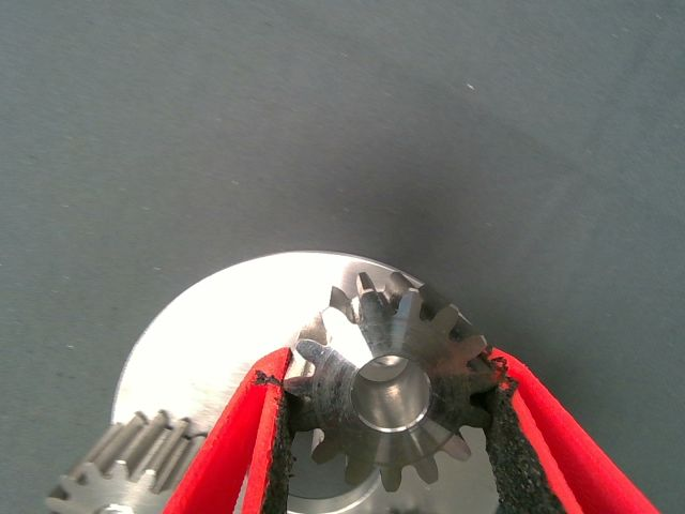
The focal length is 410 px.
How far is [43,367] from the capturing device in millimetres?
137

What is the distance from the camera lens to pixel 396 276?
0.311 feet

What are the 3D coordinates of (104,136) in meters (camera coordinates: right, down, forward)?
(-0.077, -0.036, 0.128)

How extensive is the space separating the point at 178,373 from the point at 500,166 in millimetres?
126

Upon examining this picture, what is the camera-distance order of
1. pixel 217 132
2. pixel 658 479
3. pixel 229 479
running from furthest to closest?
1. pixel 658 479
2. pixel 217 132
3. pixel 229 479

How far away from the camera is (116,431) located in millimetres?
129

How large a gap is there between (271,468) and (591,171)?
0.134 meters

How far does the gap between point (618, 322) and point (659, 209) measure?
0.042 m

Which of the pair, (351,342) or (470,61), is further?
(470,61)

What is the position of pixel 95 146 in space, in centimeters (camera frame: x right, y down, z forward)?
(-8.0, -3.3, 12.8)

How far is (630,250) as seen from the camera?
141mm

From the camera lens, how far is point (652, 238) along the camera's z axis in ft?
0.461

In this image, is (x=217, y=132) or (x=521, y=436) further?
(x=217, y=132)

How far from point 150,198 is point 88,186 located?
20 millimetres

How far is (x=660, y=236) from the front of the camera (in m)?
0.140

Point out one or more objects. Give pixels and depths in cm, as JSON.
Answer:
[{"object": "plate", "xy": [214, 343], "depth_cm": 13.3}, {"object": "smaller gear", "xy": [390, 391], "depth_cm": 7.9}]

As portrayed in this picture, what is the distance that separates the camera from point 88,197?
0.427 feet

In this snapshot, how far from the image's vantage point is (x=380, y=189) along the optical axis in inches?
5.33
